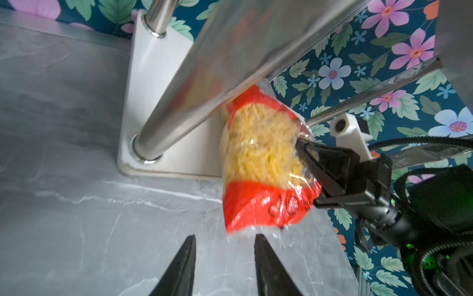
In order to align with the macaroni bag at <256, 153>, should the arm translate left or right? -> For the macaroni bag at <256, 153>, it's right.
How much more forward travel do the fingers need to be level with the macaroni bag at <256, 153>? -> Approximately 10.0 cm.
